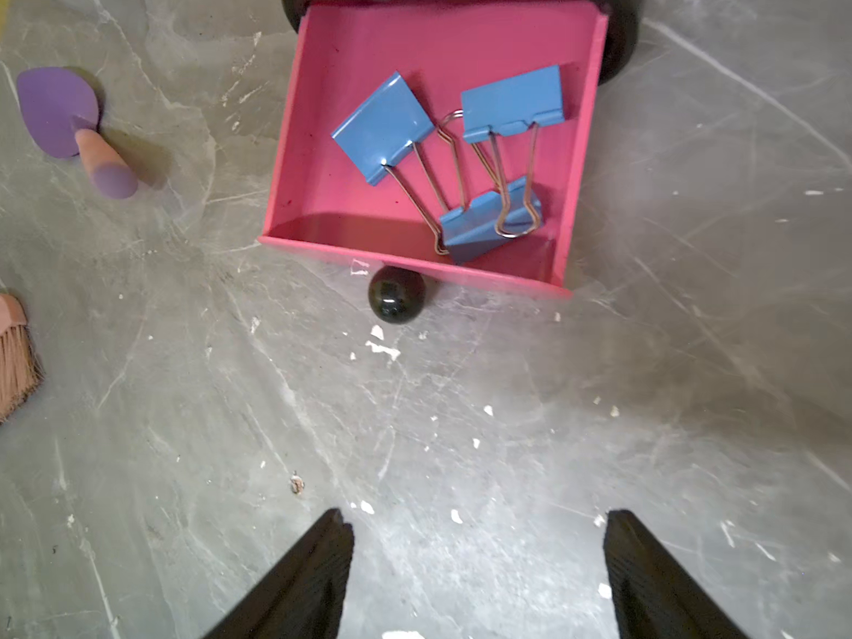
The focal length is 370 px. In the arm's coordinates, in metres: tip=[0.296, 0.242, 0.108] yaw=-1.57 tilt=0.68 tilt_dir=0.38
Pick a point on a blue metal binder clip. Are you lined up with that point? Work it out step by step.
Blue metal binder clip: pixel (389, 124)
Going straight down, the gripper lands at: (530, 456)
Error right in the picture ≈ -0.073 m
Error up in the picture ≈ 0.171 m
Picture right, in the arm's axes = (cos(yaw), sin(yaw)) = (cos(-1.57), sin(-1.57)) = (0.001, -1.000)
Picture up, in the arm's axes = (-sin(yaw), cos(yaw)) = (1.000, 0.001)
Move = error right * picture right + error up * picture up = -0.073 * (0.001, -1.000) + 0.171 * (1.000, 0.001) = (0.171, 0.073) m
New position = tip + move = (0.296, 0.242) + (0.171, 0.073) = (0.467, 0.315) m
Distance to move = sqrt(0.171^2 + 0.073^2) = 0.186 m
Lined up (within 0.02 m)? 0.186 >= 0.02, so no
